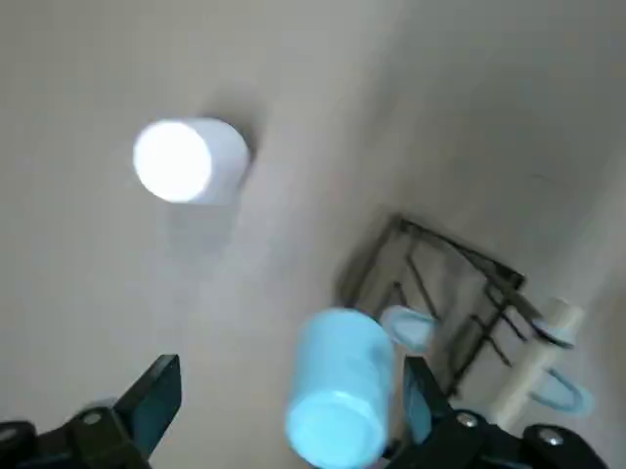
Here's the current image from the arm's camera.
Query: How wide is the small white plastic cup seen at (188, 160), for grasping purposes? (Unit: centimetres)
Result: 6.0 centimetres
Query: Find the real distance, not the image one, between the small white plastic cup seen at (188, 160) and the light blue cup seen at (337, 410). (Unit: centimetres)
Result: 19.1 centimetres
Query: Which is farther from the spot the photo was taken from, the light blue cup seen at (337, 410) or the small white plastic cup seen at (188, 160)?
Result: the small white plastic cup
